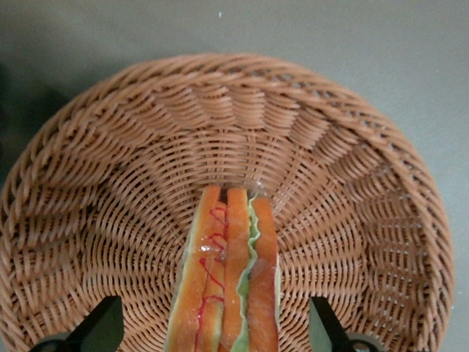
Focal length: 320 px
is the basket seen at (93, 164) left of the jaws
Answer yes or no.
yes

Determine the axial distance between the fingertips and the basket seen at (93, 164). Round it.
6 centimetres

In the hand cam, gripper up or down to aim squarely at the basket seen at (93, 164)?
up

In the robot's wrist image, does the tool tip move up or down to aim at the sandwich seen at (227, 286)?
up

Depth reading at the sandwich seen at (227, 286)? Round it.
15 centimetres

